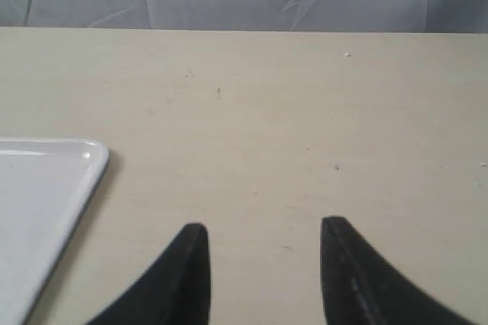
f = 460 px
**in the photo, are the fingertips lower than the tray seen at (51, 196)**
Yes.

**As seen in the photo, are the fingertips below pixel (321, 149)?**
Yes.

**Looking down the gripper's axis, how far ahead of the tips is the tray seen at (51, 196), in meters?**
It's 0.241 m.

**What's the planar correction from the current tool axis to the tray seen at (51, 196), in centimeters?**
Go 17.1 cm to the left and 11.2 cm down.

